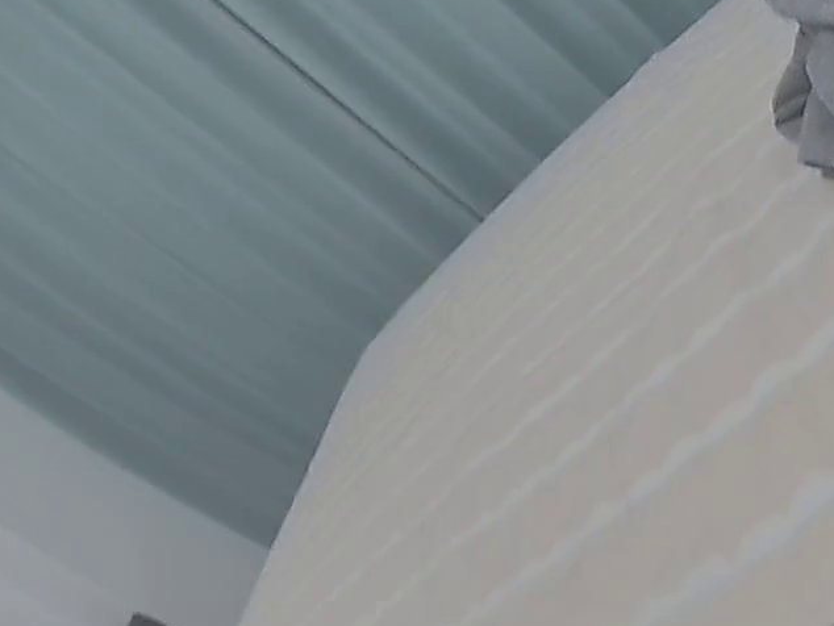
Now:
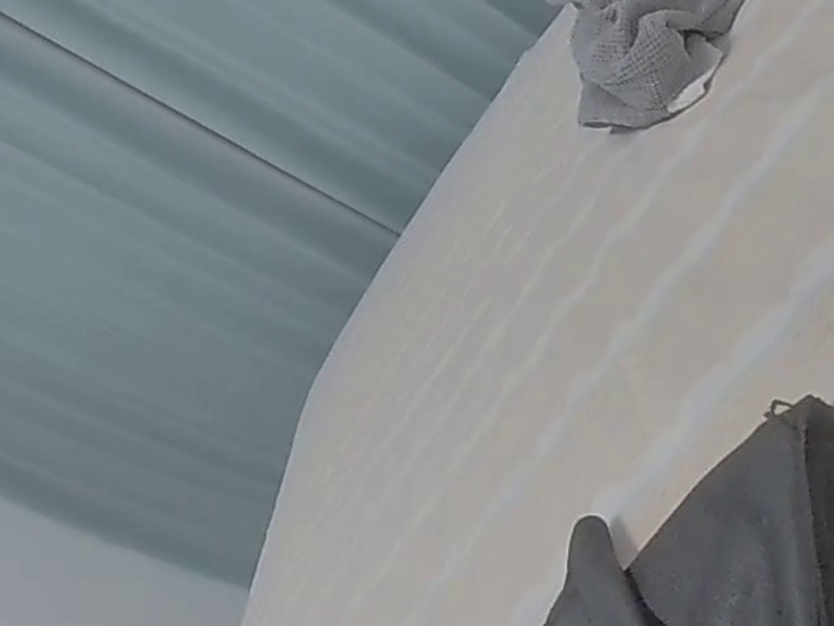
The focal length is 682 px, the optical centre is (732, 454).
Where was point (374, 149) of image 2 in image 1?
[472, 122]
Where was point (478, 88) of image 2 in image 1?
[590, 81]
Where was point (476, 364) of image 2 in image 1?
[628, 405]
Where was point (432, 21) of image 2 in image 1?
[557, 4]
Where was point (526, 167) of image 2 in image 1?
[683, 184]
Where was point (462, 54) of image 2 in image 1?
[581, 43]
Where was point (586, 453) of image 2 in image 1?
out of view
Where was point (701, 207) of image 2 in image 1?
out of view
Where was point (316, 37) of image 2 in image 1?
out of view
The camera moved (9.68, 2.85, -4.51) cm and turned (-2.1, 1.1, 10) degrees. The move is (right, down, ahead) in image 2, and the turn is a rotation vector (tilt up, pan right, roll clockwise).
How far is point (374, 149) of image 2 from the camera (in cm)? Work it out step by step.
In image 1: (472, 122)
Lens distortion: too large to triangulate
Estimated depth ≈ 139.9 cm
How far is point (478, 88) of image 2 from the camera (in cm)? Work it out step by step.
In image 1: (590, 81)
Lens distortion: too large to triangulate
Estimated depth ≈ 138.0 cm
